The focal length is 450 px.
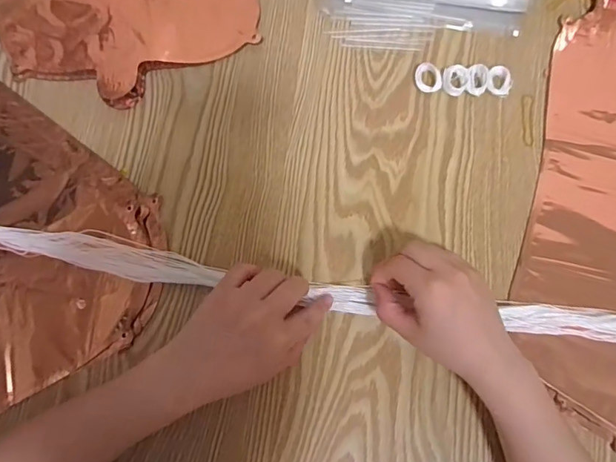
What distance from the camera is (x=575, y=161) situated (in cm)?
42.7

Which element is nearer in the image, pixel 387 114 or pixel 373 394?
pixel 373 394

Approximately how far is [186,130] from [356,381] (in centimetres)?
27.5

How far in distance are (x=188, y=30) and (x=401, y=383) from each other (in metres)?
0.388

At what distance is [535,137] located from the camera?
43.6 cm

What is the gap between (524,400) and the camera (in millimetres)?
323

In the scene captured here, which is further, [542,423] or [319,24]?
[319,24]

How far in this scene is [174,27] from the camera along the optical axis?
17.55 inches

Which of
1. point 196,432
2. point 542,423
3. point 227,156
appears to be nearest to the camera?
point 542,423

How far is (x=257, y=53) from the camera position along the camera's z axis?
44.6 centimetres

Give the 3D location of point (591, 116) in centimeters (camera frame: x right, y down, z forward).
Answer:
(27.2, -11.0, 44.2)

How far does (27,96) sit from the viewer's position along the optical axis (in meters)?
0.427

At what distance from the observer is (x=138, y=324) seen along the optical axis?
37.3 cm

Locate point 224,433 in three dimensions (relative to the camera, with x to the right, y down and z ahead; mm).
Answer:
(-68, 164, 355)

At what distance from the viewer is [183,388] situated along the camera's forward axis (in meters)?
0.307

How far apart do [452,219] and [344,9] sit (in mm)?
240

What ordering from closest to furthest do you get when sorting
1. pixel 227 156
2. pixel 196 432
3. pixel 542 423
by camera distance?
pixel 542 423 → pixel 196 432 → pixel 227 156

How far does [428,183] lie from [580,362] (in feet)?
0.652

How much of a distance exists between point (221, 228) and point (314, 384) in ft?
0.517

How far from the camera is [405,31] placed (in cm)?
46.0

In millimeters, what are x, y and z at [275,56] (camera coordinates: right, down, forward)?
(-33, -172, 446)

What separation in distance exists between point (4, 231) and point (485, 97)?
0.461 m

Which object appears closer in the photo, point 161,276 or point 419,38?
point 161,276
